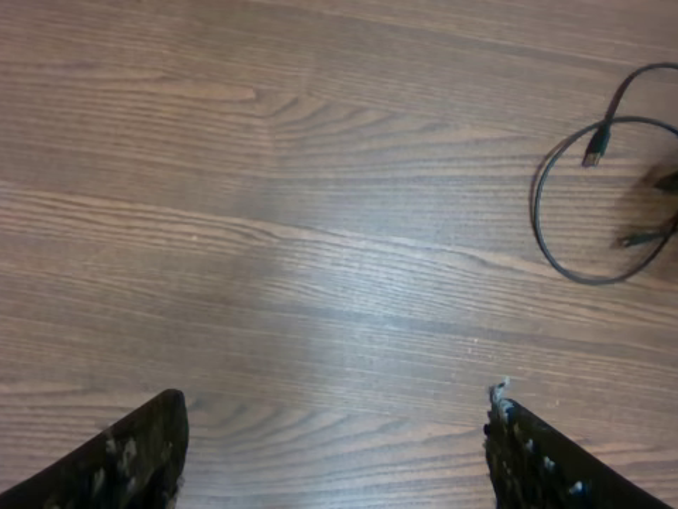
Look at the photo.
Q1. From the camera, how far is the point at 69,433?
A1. From where the picture was taken, the point at 69,433 is about 39.0 cm away.

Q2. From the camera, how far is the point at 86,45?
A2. From where the picture was taken, the point at 86,45 is about 42.5 cm away.

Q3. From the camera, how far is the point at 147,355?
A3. From where the picture was taken, the point at 147,355 is about 40.1 cm away.

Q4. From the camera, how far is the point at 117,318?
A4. From where the picture was taken, the point at 117,318 is about 40.2 cm away.

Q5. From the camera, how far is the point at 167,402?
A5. From where the picture was taken, the point at 167,402 is about 8.6 cm away.

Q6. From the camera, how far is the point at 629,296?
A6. From where the picture was taken, the point at 629,296 is about 44.4 cm away.

